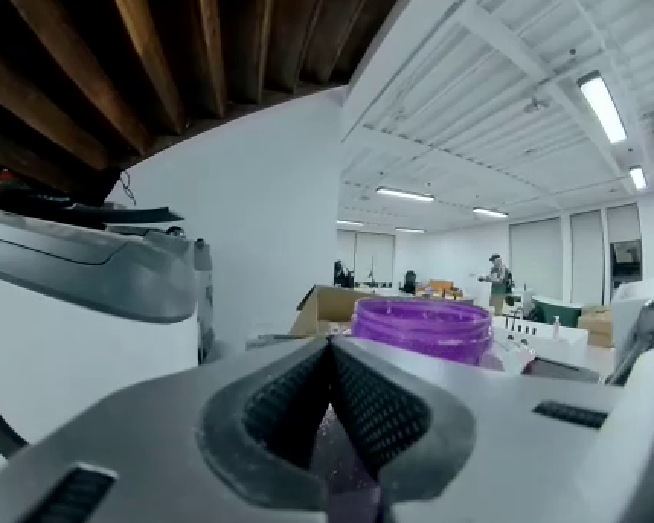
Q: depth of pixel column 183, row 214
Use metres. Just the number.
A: 1.257
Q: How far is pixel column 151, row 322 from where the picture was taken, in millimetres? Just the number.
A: 241
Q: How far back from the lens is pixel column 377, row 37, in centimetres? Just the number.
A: 102.6
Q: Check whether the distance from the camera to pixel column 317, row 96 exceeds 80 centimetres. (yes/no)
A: Yes
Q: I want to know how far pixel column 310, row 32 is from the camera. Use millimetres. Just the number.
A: 858
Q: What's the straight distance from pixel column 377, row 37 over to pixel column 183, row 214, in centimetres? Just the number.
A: 167.1
